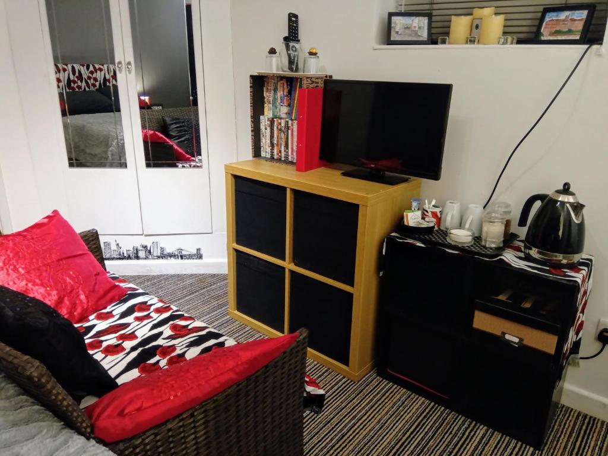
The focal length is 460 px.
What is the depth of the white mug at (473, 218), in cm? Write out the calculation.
Edges: (477, 204), (473, 235)
True span across the view ≈ 13.4 cm
Span in pixels = sqrt((477 - 473)^2 + (235 - 204)^2) = 31 px
Depth = focal length * true span / span in pixels = 460 * 13.4 / 31 = 198.8 cm
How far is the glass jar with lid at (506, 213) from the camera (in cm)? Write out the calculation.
Edges: (494, 202), (508, 238)
True span across the view ≈ 15.9 cm
Span in pixels = sqrt((508 - 494)^2 + (238 - 202)^2) = 39 px
Depth = focal length * true span / span in pixels = 460 * 15.9 / 39 = 187.5 cm
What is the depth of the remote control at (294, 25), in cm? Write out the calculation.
Edges: (292, 12), (293, 41)
True span across the view ≈ 15.2 cm
Span in pixels = sqrt((293 - 292)^2 + (41 - 12)^2) = 29 px
Depth = focal length * true span / span in pixels = 460 * 15.2 / 29 = 241.1 cm
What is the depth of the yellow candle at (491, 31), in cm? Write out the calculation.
Edges: (492, 14), (492, 44)
True span across the view ≈ 12.7 cm
Span in pixels = 44 - 14 = 30 px
Depth = focal length * true span / span in pixels = 460 * 12.7 / 30 = 194.7 cm
